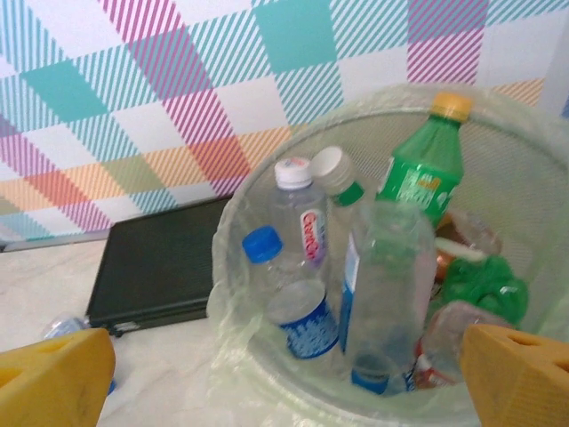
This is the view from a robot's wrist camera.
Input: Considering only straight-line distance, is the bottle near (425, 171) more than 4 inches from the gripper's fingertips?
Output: yes
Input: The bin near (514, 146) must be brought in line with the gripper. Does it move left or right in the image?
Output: left
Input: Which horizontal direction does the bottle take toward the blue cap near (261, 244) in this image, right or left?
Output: left
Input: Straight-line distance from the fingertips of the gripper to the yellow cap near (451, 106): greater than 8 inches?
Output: yes
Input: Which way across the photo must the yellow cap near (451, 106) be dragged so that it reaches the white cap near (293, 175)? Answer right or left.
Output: left
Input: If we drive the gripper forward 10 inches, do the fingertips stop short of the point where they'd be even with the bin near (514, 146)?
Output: no
